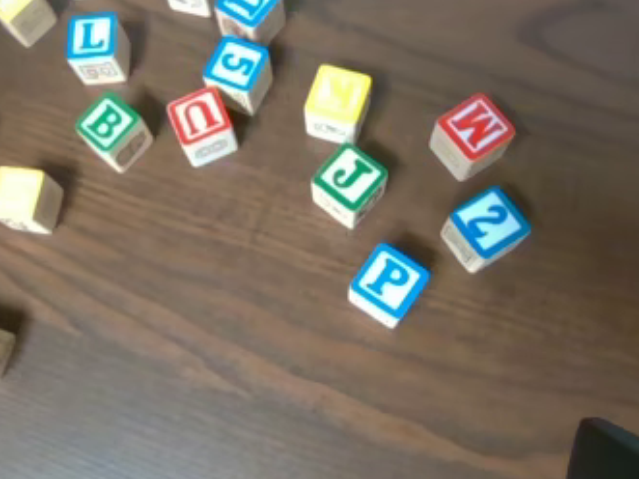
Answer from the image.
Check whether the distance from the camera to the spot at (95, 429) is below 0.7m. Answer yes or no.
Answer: Yes.
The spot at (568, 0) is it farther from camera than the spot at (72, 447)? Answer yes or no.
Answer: Yes.
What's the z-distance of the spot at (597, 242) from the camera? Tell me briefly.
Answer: Relative to the camera, the spot at (597, 242) sits at a depth of 0.358m.
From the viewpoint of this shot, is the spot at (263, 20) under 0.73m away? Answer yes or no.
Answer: Yes.
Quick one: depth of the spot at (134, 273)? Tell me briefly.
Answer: The spot at (134, 273) is at a depth of 0.359m.
